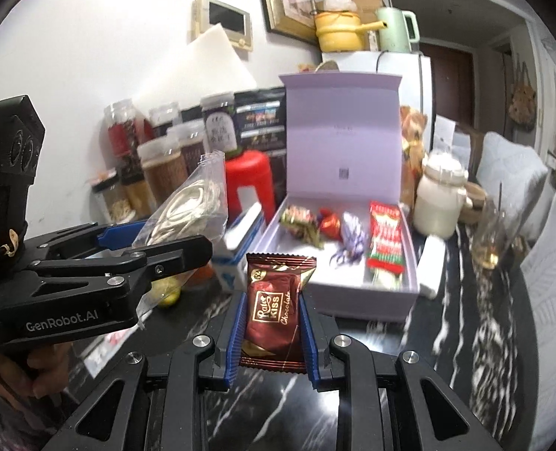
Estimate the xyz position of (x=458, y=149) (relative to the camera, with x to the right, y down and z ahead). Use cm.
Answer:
(63.1, -27.3, 58.5)

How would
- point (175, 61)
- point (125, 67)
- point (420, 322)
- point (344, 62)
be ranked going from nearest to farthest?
point (420, 322), point (125, 67), point (175, 61), point (344, 62)

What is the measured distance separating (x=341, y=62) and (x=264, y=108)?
0.739 metres

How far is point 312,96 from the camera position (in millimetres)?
393

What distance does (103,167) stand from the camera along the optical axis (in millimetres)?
328

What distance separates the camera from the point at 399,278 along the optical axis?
11.24 inches

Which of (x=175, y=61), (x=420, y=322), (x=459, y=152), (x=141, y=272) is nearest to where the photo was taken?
(x=141, y=272)

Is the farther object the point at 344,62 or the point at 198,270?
the point at 344,62

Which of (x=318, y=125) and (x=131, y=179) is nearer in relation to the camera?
(x=131, y=179)

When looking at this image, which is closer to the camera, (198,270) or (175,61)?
(198,270)

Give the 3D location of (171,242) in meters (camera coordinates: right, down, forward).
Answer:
(-0.057, 0.009, 0.113)

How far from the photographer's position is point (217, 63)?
46.7cm

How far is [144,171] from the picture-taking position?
259 millimetres

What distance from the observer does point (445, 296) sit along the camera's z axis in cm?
26.3

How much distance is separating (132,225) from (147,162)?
14.0 centimetres

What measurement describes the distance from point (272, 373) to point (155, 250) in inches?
7.83

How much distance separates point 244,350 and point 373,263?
24.8cm

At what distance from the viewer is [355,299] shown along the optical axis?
251 mm

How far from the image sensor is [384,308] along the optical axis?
9.65 inches

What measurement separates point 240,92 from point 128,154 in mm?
246

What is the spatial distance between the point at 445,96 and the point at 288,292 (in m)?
4.063

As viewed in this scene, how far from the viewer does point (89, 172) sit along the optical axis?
0.304 meters

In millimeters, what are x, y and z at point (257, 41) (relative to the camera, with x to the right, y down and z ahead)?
(-65, -638, 597)
